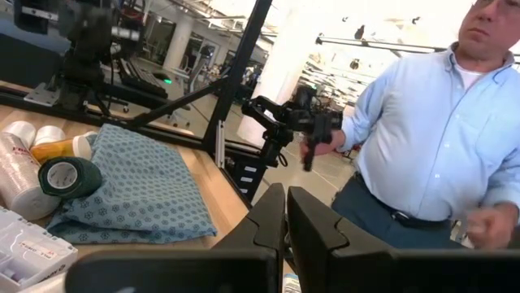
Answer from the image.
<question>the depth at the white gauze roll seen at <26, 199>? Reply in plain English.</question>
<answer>The distance from the camera to the white gauze roll seen at <26, 199> is 11.9 inches.</answer>
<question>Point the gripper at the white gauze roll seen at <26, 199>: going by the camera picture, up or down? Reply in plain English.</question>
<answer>Going by the hand-eye camera, the hand must shift toward the white gauze roll seen at <26, 199> down.</answer>
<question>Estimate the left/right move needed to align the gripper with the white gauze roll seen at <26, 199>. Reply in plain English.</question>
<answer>The arm's lateral step to align the jaws with the white gauze roll seen at <26, 199> is 11.2 inches left.</answer>
